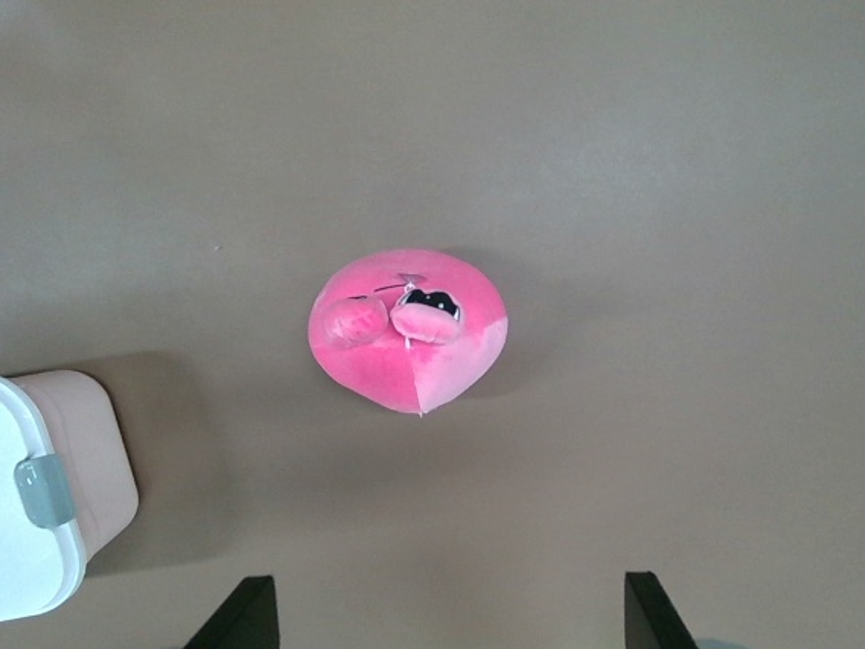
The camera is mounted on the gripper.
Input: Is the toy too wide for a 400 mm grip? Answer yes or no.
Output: No
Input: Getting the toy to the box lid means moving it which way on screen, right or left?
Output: Left
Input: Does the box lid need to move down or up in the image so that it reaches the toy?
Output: Up
